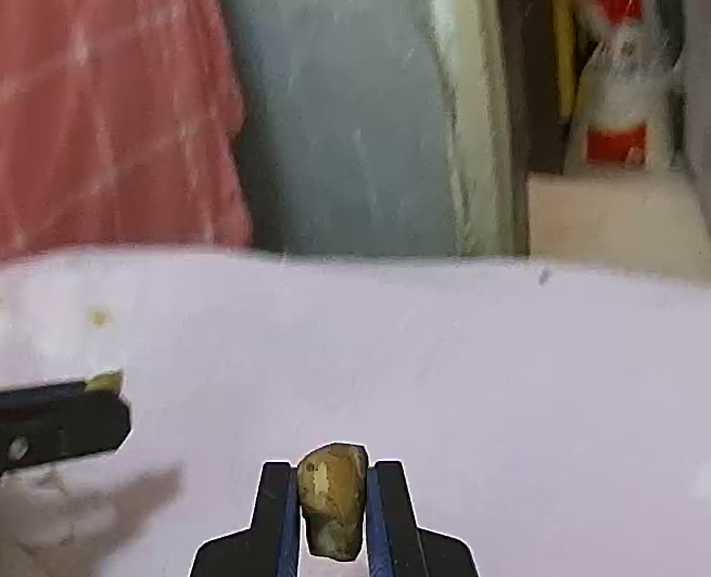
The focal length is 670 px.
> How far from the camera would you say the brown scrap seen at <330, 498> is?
0.113 m
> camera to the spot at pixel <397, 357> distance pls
0.235 m
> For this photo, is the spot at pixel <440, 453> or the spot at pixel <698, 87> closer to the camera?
the spot at pixel <440, 453>
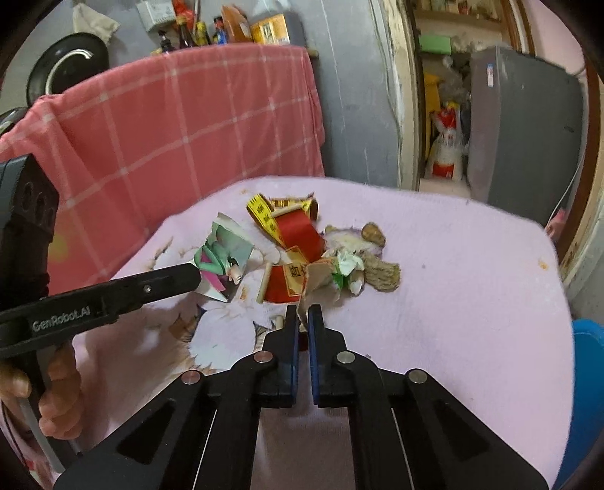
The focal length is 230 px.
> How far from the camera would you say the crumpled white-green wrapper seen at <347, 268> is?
0.133 m
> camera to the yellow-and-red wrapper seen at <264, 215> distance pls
0.200 m
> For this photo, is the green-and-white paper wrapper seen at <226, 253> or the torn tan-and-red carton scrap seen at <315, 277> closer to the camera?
the torn tan-and-red carton scrap
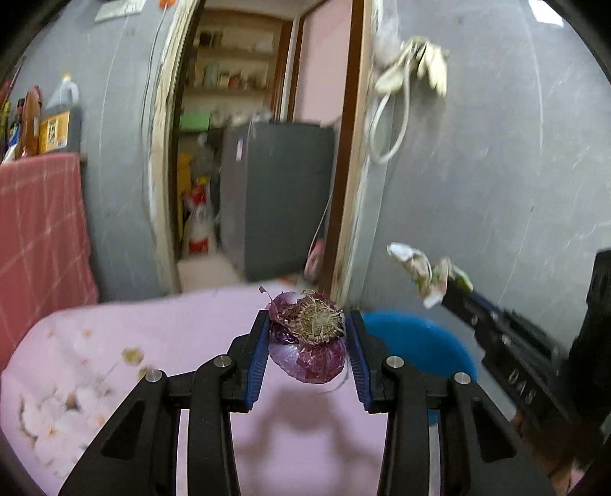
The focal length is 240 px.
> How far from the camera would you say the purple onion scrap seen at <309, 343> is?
0.107 m
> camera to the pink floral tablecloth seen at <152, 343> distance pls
0.206 m
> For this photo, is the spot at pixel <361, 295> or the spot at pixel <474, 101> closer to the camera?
the spot at pixel <474, 101>
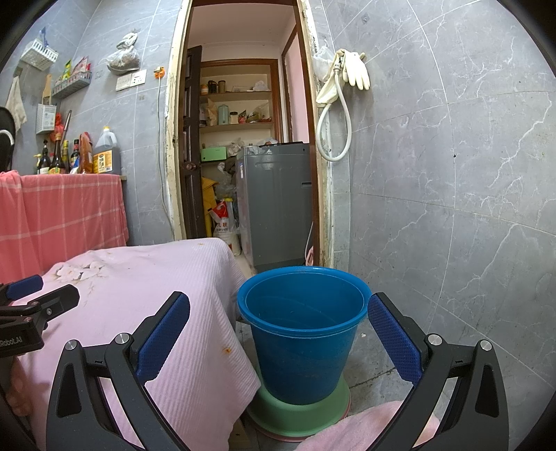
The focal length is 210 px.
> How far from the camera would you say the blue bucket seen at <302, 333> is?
0.287 m
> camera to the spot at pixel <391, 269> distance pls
0.737 m
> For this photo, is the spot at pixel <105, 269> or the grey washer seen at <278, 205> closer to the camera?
the spot at pixel <105, 269>
